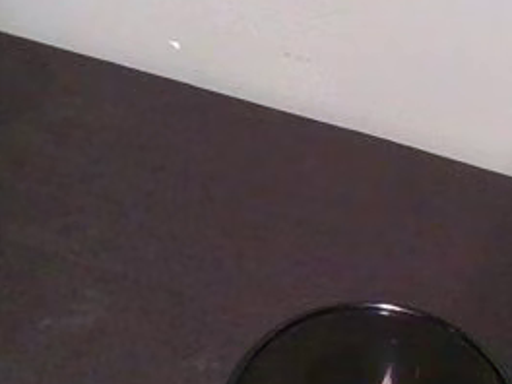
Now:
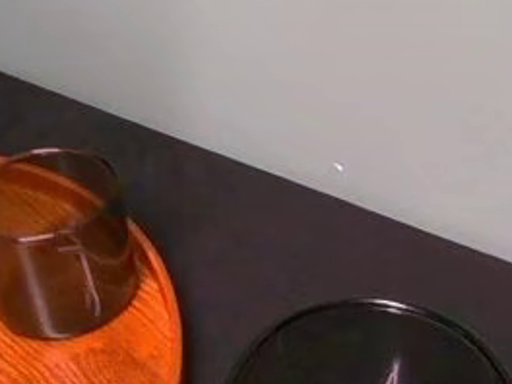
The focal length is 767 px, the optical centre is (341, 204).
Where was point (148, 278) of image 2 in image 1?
out of view
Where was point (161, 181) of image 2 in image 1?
out of view
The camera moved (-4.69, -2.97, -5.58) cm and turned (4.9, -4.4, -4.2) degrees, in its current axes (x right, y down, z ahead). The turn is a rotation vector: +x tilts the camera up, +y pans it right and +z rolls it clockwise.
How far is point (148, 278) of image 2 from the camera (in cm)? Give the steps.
Same point in image 1: out of view, so can't triangulate
Depth ≈ 37.3 cm
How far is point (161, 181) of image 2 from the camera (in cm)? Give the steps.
Same point in image 1: out of view, so can't triangulate
Depth ≈ 45.7 cm
